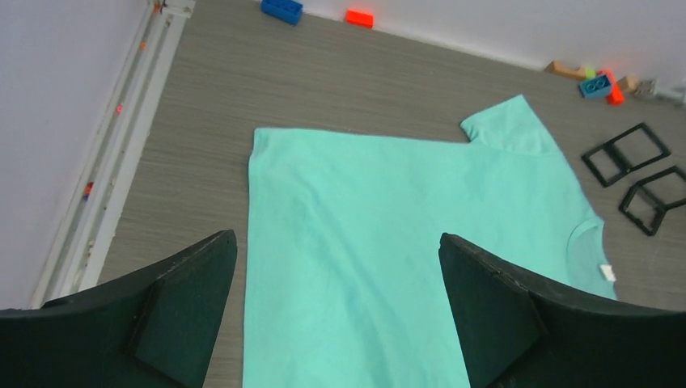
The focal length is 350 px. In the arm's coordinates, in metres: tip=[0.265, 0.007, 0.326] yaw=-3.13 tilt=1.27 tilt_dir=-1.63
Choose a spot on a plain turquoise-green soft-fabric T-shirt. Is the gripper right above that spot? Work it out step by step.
Plain turquoise-green soft-fabric T-shirt: pixel (358, 197)
Going straight down, the gripper lands at: (287, 305)
Error right in the picture ~ 0.095 m
Error up in the picture ~ 0.152 m
Picture right, in the arm's axes = (cos(yaw), sin(yaw)) = (cos(-3.13), sin(-3.13)) = (-1.000, -0.012)
Picture up, in the arm's axes = (-sin(yaw), cos(yaw)) = (0.012, -1.000)
Move = error right * picture right + error up * picture up = 0.095 * (-1.000, -0.012) + 0.152 * (0.012, -1.000) = (-0.093, -0.153) m
Goal = tip + move = (0.265, 0.007) + (-0.093, -0.153) = (0.172, -0.146) m
Distance to move = sqrt((-0.093)**2 + (-0.153)**2) = 0.179 m
Lined up (within 0.02 m)? 0.179 >= 0.02, so no
